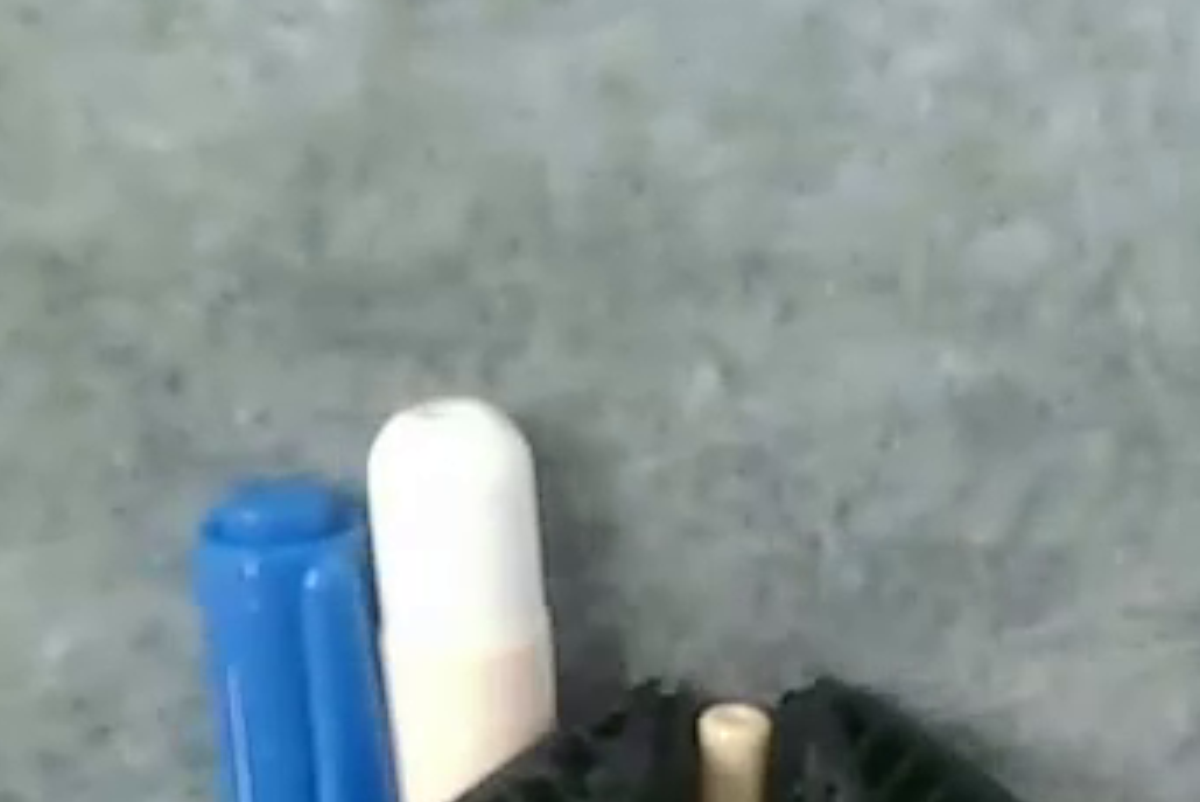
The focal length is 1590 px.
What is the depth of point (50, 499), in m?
0.118
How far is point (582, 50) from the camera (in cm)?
10.2
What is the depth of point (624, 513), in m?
0.113
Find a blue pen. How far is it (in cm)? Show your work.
Position in the image: (278, 569)
Edges: (220, 728), (383, 710)
Size in the image = √((383 − 220)² + (728 − 710)²) = 164 px
True size ≈ 1.1 cm
Depth = focal length × true size ÷ size in the image = 1590 × 1.1 ÷ 164 = 10.7 cm
